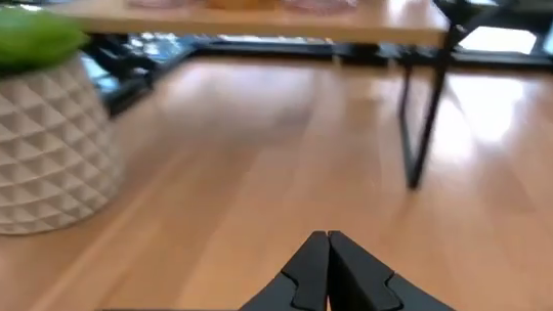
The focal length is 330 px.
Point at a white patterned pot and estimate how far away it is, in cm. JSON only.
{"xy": [43, 160], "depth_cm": 25.3}
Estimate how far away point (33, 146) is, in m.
0.245
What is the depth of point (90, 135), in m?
0.280
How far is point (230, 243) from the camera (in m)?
0.277
